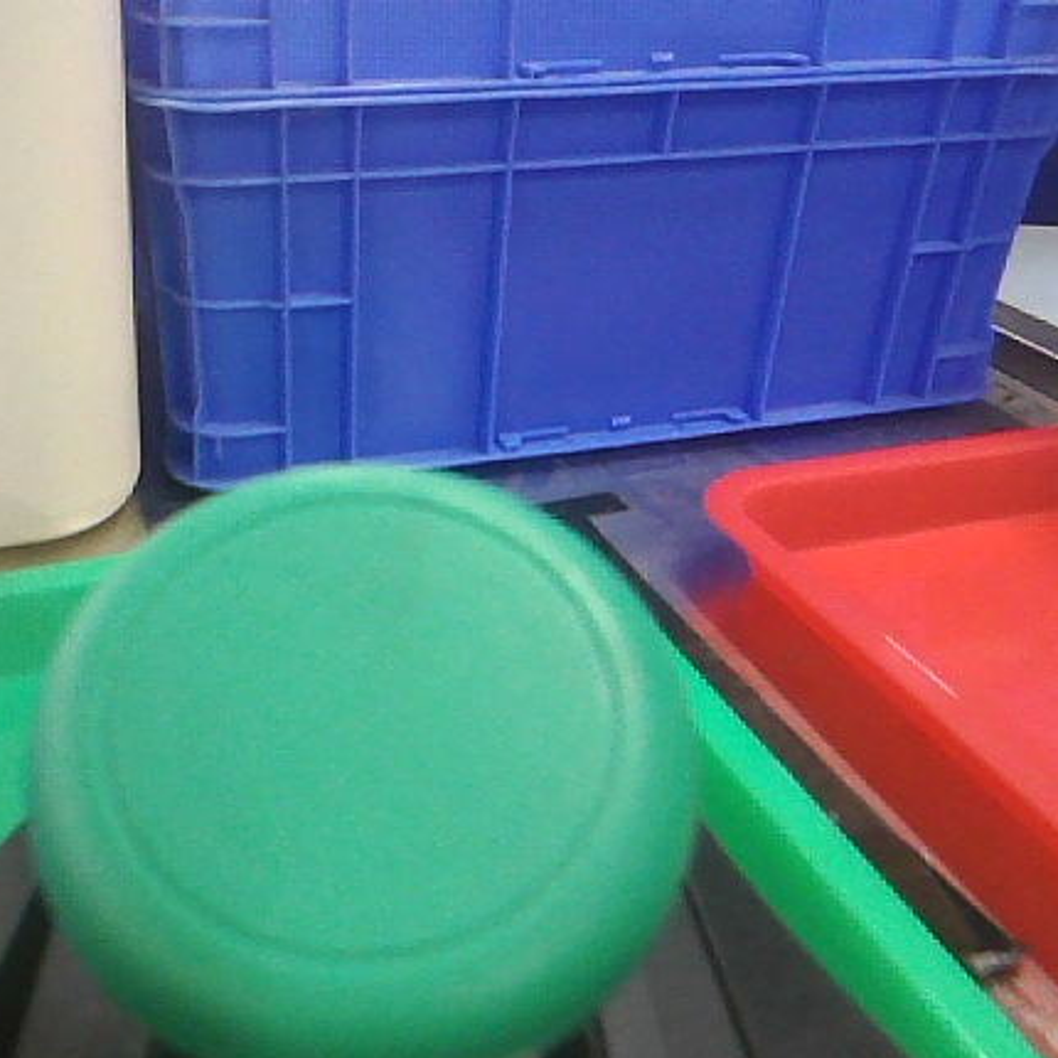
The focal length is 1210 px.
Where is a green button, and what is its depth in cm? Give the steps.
Location: (362, 786)
Opposite edges: (39, 753), (693, 813)
Size in pixels = √((693 − 39)² + (813 − 753)²) = 657 px
True size ≈ 3.8 cm
Distance from the camera = focal length × true size / size in pixels = 1210 × 3.8 / 657 = 7.0 cm
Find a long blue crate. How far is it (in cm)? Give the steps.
Location: (527, 271)
Opposite edges: (606, 86), (620, 443)
Size in pixels = √((620 − 606)² + (443 − 86)²) = 357 px
True size ≈ 15.9 cm
Distance from the camera = focal length × true size / size in pixels = 1210 × 15.9 / 357 = 53.9 cm
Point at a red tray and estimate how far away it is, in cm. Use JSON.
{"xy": [960, 604], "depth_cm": 45.6}
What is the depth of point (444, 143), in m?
0.474
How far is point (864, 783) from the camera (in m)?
0.371
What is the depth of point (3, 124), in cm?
39.8
